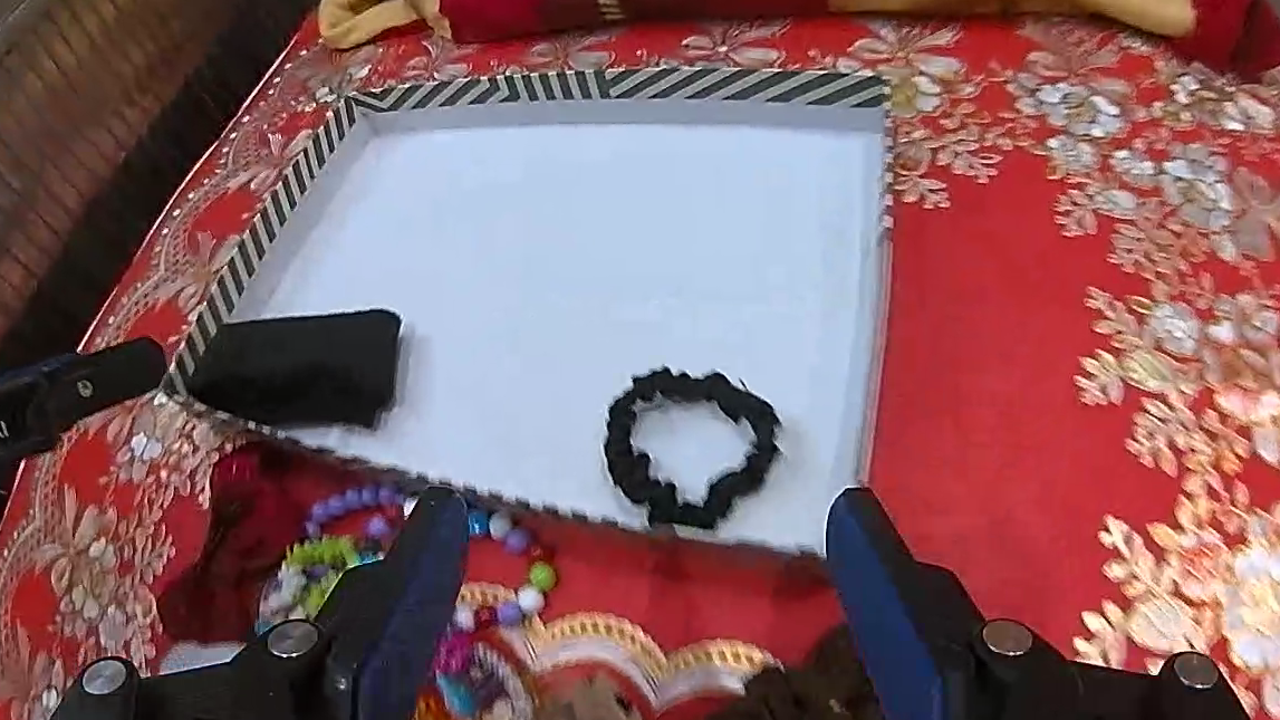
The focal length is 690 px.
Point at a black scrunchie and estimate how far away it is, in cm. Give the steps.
Location: (627, 468)
Edges: (605, 437), (774, 458)
Apparent size = sqrt((774 - 605)**2 + (458 - 437)**2) = 170 px
Real size ~ 6.2 cm
Depth = focal length * real size / apparent size = 690 * 6.2 / 170 = 25.2 cm
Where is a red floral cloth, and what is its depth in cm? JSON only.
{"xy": [1154, 387], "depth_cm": 22.1}
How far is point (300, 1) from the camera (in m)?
0.69
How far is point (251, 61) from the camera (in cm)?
65.0
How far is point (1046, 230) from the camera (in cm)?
27.4
